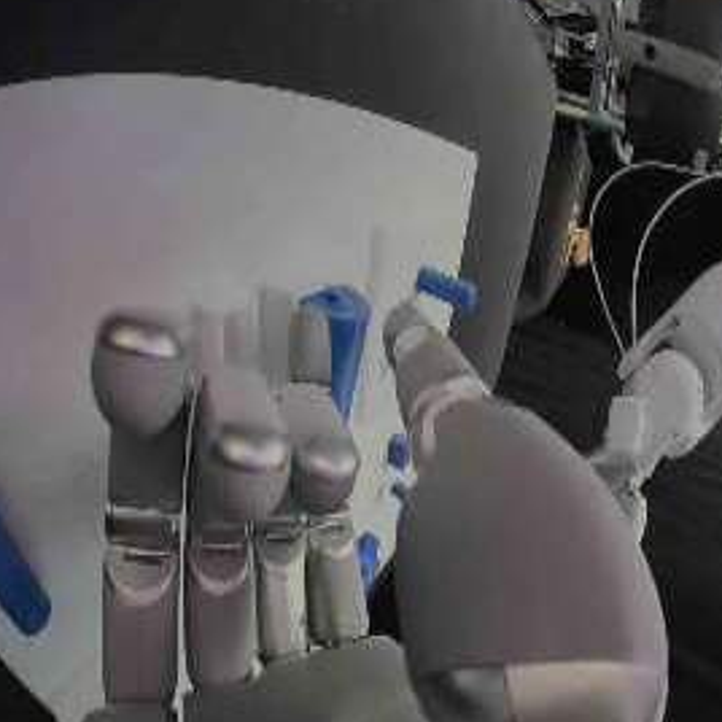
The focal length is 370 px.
Prompt: 7 cm — is the surface at 127,162 closer than that to the camera?
Response: No

Prompt: does the surface at 464,297 sit closer to the lens than the surface at 98,459 does
Response: No

Prompt: Work out how far the surface at 494,187 is from the camera's viewpoint. Round it. Reply in plain English.
Response: The z-distance from the camera to the surface at 494,187 is 37 cm.

